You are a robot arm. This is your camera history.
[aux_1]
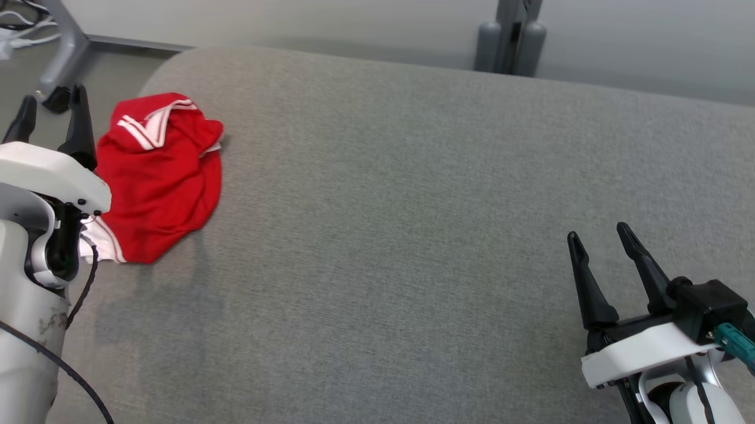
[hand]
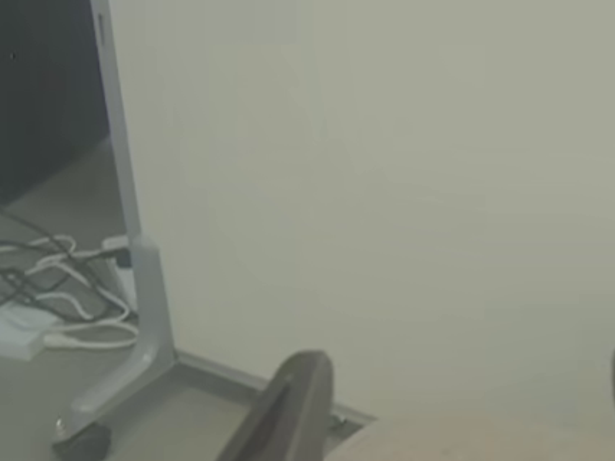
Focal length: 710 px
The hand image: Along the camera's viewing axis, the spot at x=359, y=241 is 824 millimetres out.
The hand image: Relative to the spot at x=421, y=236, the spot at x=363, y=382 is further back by 157 millimetres.
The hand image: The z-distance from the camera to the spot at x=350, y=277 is 857 millimetres.
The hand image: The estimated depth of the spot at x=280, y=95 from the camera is 795 millimetres.
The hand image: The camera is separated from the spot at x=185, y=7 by 815 millimetres.
